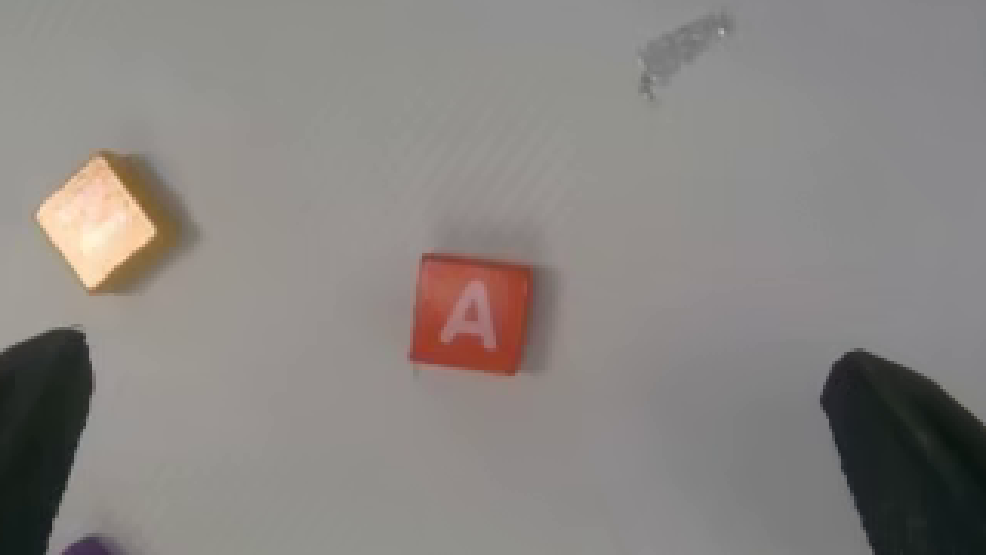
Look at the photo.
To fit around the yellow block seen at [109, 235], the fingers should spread 2.8 centimetres.
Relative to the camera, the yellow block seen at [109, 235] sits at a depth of 28.6 centimetres.
